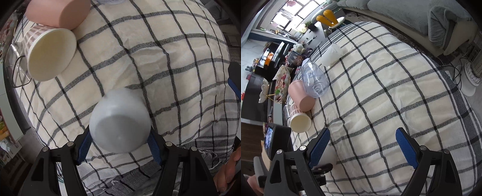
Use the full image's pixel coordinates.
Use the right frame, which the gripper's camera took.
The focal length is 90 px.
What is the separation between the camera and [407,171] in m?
0.127

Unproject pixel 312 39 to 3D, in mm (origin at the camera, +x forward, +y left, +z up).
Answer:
(645, 487, 621)

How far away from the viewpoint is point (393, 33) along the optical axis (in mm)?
694

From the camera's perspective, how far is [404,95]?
159mm

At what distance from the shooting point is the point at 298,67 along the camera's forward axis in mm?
570

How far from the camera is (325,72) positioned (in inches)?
10.57

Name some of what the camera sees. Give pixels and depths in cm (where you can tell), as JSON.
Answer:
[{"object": "white fan-like appliance", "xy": [473, 70]}, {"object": "clear stemless glass", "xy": [314, 79]}, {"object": "grey sofa", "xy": [414, 13]}, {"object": "patterned paper cup", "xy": [300, 120], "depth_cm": 22.6}, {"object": "pink tumbler", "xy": [301, 98], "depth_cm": 22.0}]

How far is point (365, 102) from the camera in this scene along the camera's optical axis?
0.192 meters

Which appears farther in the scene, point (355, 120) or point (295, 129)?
point (295, 129)

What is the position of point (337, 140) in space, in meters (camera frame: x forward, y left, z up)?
(0.205, 0.061, -0.087)

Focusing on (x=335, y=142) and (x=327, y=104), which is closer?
(x=335, y=142)

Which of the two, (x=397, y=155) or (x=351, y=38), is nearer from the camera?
(x=397, y=155)

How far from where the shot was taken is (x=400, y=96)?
162 millimetres

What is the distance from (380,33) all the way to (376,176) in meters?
0.360

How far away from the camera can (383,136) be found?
0.536 feet

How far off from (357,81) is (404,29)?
633mm

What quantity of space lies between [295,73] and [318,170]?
2.475 ft

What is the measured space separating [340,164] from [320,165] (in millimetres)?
57
